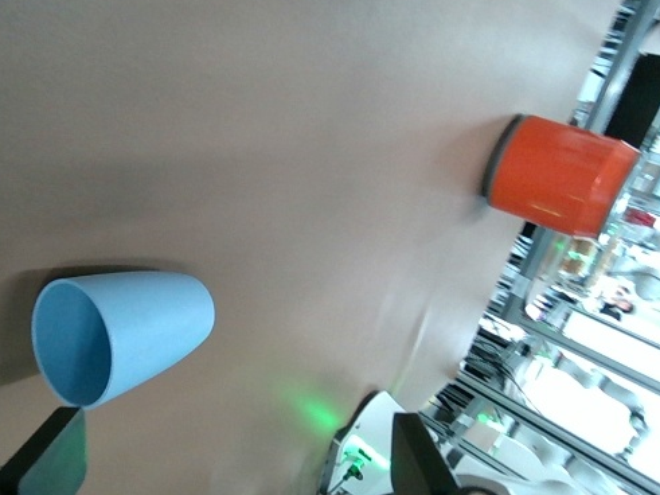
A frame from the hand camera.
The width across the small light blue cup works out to 0.074 meters.
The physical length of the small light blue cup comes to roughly 0.119 meters.
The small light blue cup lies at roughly 0.356 meters from the camera.
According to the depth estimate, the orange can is 0.893 meters from the camera.
